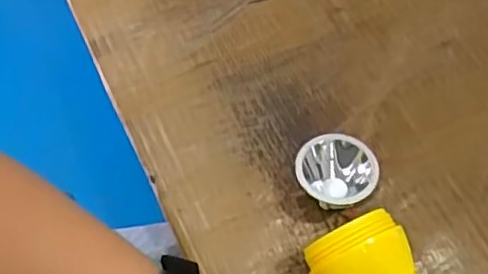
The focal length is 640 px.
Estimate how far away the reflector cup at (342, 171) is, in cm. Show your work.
Endpoints: (294, 171), (380, 171)
True size ≈ 4.9 cm
Size in pixels = 380 − 294 = 86 px
Depth = focal length × true size ÷ size in pixels = 640 × 4.9 ÷ 86 = 36.5 cm
